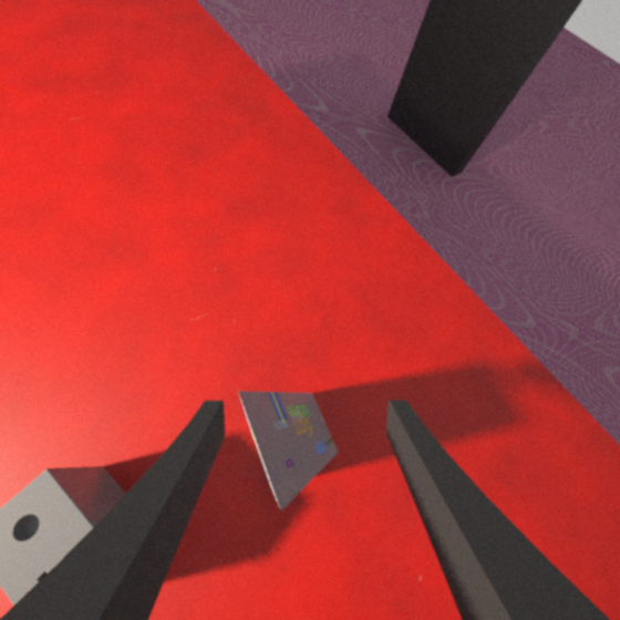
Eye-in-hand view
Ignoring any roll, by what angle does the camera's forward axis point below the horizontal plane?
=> 63 deg.
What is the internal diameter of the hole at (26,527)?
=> 1.2 centimeters.
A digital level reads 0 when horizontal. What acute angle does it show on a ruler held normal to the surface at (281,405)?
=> 25 deg.
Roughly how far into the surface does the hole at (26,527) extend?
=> 0.6 centimeters.
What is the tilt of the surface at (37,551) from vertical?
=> 90 deg.
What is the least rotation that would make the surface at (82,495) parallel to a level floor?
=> 90 deg.
